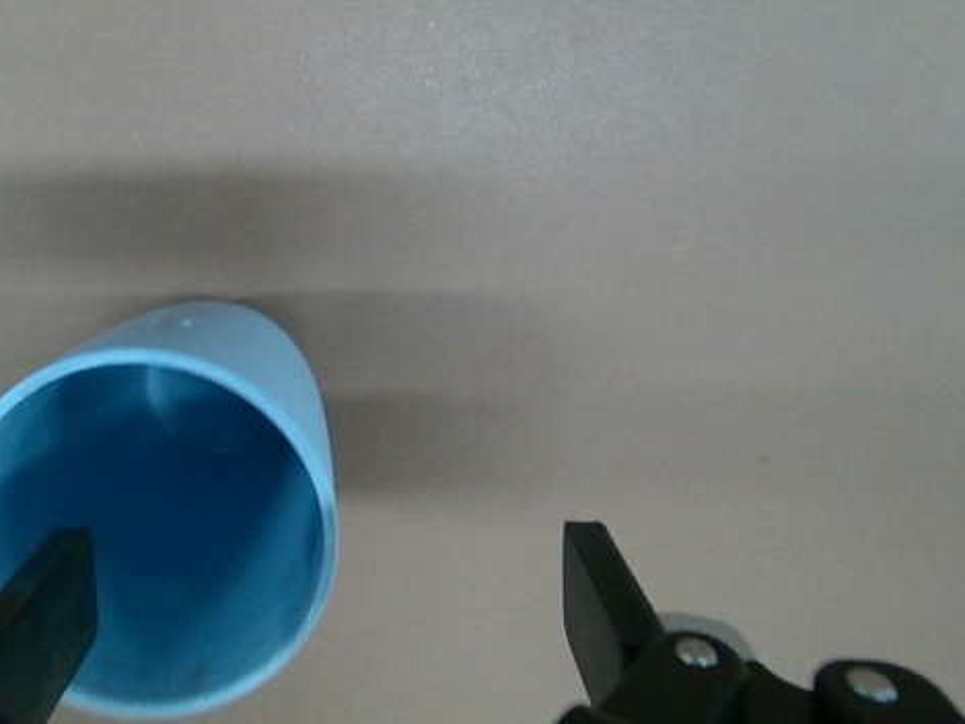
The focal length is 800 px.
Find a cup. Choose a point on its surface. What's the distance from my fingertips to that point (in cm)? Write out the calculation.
Where the fingertips would meet: at (329, 539), depth ≈ 16.4 cm
Cup: at (173, 441), depth ≈ 25.4 cm
Forward = object depth - fingertip depth = 25.4 - 16.4 = 9.0 cm
Right of the fingertips ≈ -5.6 cm
Down from the fingertips ≈ 0.1 cm
Total distance = sqrt(forward^2 + right^2 + down^2) = sqrt(9.0^2 + (-5.6)^2 + 0.1^2) = 10.6 cm
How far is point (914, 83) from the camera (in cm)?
24.4
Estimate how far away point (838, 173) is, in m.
0.25
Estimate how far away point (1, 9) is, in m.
0.23
